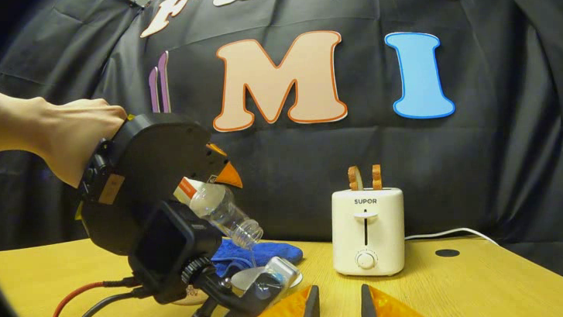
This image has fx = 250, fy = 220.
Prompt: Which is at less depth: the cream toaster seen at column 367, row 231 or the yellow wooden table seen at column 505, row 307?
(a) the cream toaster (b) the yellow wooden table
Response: (b) the yellow wooden table

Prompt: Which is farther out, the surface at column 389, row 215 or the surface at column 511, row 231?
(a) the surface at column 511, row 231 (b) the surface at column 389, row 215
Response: (a) the surface at column 511, row 231

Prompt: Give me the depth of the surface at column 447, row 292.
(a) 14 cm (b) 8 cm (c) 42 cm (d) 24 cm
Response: (d) 24 cm

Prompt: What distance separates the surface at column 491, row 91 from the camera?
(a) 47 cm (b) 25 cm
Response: (a) 47 cm

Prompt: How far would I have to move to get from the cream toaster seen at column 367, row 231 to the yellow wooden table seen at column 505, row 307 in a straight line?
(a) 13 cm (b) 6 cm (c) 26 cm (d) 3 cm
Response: (c) 26 cm

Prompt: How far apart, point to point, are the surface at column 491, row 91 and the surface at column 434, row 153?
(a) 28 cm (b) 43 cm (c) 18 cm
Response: (a) 28 cm

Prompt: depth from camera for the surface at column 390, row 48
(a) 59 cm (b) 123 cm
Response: (a) 59 cm

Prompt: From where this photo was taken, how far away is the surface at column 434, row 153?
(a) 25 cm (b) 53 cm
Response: (b) 53 cm

